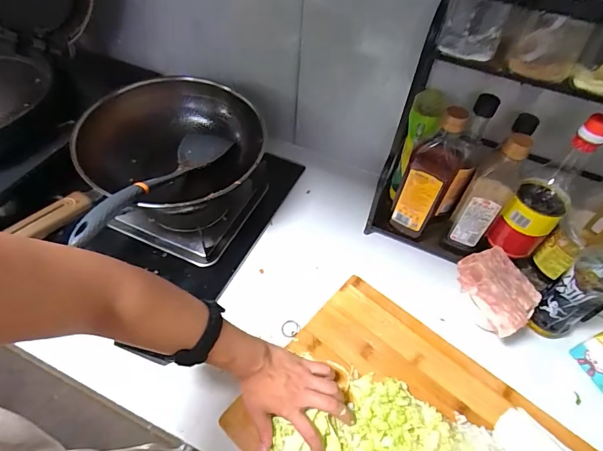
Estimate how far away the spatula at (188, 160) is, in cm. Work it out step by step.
Edge pixels: (67, 239), (226, 137)
Actual size: about 30.2 cm
Apparent size = sqrt((226 - 67)^2 + (239 - 137)^2) = 189 px
Focal length: about 390 px
Depth = focal length * actual size / apparent size = 390 * 30.2 / 189 = 62.3 cm
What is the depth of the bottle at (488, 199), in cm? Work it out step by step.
Edge pixels: (522, 133), (457, 249)
Actual size: about 21.2 cm
Apparent size = sqrt((522 - 457)^2 + (249 - 133)^2) = 133 px
Depth = focal length * actual size / apparent size = 390 * 21.2 / 133 = 62.2 cm
